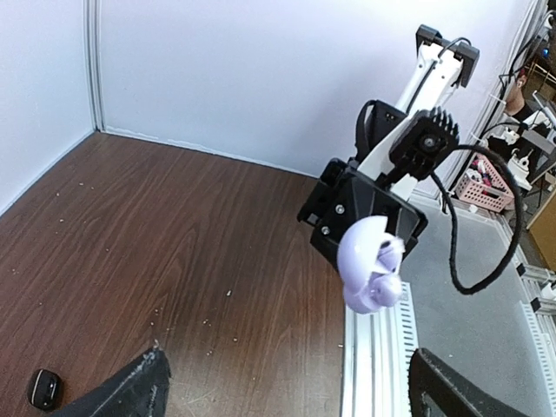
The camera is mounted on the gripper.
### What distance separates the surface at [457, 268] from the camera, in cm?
56.2 centimetres

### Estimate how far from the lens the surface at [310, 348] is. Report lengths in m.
0.385 metres

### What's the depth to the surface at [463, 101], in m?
0.568 metres

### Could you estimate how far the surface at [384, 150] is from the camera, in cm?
22.5 centimetres

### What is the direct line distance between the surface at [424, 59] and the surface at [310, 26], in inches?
12.1 inches

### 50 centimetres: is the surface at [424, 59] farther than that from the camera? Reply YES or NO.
NO

